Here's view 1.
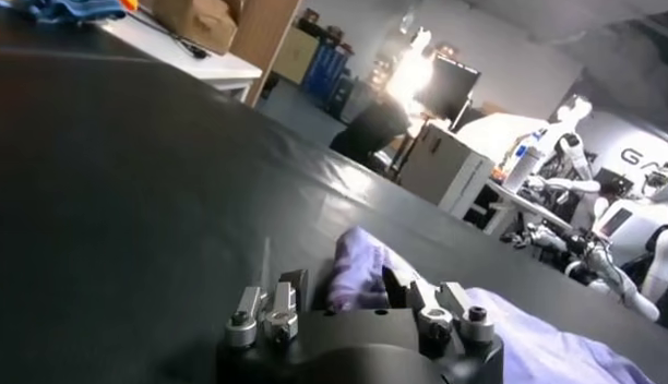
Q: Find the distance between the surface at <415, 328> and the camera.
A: 16.2 cm
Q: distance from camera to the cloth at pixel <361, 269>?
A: 25.8 cm
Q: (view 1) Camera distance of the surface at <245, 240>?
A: 26.1 cm
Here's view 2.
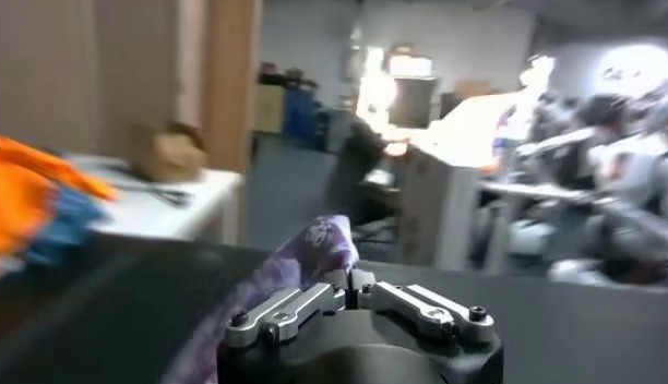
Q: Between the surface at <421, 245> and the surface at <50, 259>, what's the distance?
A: 141.7 cm
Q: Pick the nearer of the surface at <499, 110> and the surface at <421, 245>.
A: the surface at <421, 245>
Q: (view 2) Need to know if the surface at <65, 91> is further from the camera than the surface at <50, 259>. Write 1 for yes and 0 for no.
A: 1
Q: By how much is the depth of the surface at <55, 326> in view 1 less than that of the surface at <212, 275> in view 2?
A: 42.5 cm
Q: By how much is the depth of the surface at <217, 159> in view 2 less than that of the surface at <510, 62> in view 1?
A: 448.7 cm
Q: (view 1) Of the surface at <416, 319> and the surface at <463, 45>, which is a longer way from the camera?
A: the surface at <463, 45>
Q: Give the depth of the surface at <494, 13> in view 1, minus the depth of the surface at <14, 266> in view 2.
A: 612.9 cm
